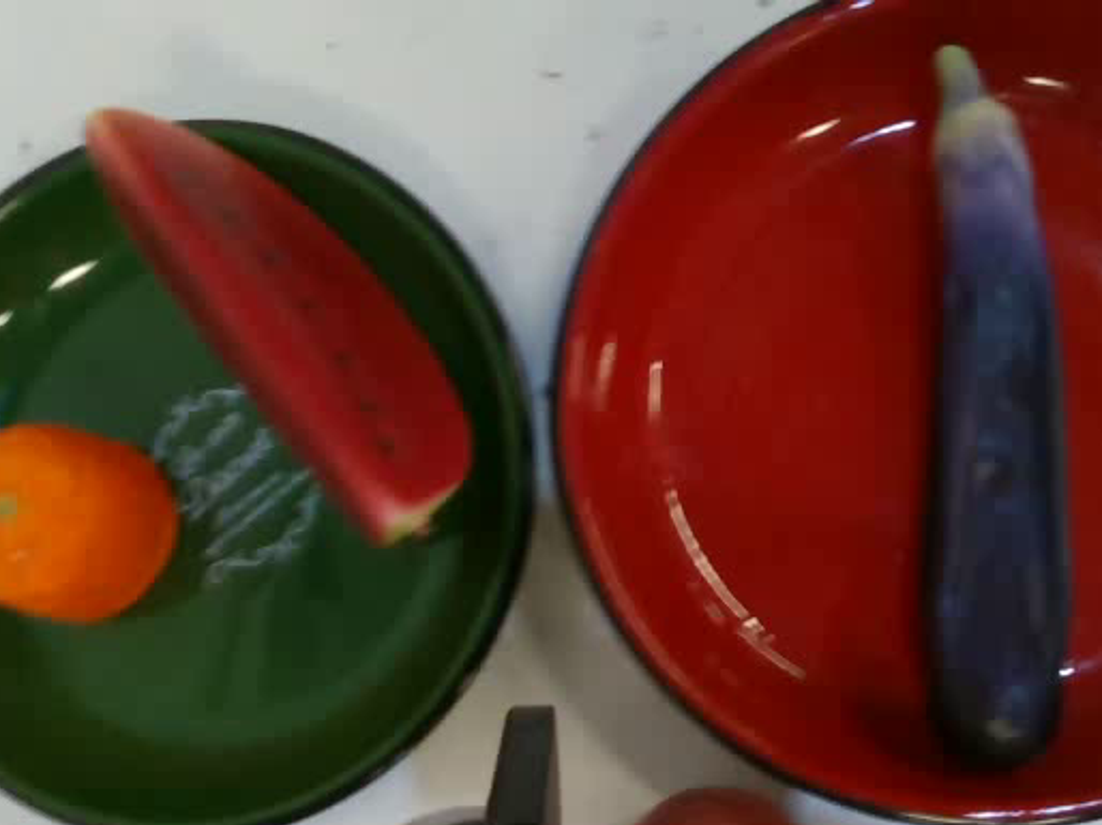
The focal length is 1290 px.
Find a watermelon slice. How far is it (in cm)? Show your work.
Pixel: (281, 322)
Opposite edges: (149, 117), (442, 504)
Apparent size = sqrt((442 - 149)**2 + (504 - 117)**2) = 485 px
Real size ~ 13.4 cm
Distance = focal length * real size / apparent size = 1290 * 13.4 / 485 = 35.6 cm
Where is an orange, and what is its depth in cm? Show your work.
Pixel: (54, 521)
Opposite edges: (33, 615), (78, 432)
Apparent size = sqrt((78 - 33)**2 + (615 - 432)**2) = 188 px
Real size ~ 5.6 cm
Distance = focal length * real size / apparent size = 1290 * 5.6 / 188 = 38.4 cm
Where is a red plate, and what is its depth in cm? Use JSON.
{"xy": [772, 429], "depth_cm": 40.5}
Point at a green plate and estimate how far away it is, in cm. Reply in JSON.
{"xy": [239, 740], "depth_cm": 41.6}
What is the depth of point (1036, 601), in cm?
36.4
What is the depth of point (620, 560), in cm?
38.6
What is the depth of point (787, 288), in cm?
40.7
